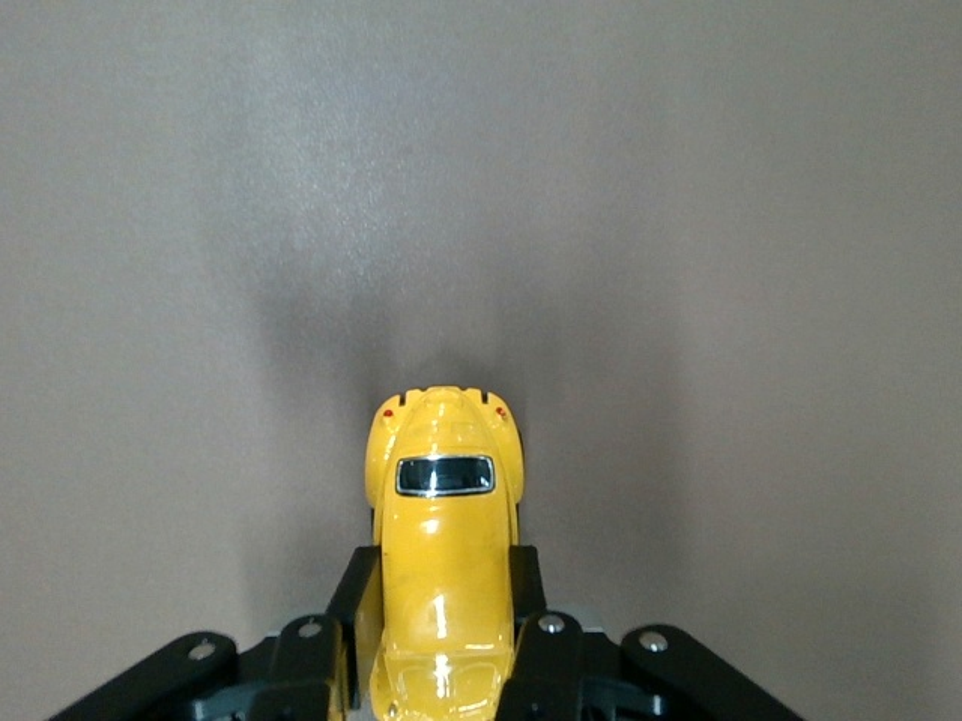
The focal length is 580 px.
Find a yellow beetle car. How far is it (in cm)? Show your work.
Pixel: (445, 464)
Endpoints: (382, 553), (508, 553)
Span in the image = 508 - 382 = 126 px
Real span ≈ 3.4 cm
Distance = focal length * real span / span in the image = 580 * 3.4 / 126 = 15.7 cm
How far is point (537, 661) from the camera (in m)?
0.102
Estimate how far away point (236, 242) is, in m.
0.178
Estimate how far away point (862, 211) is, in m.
0.196
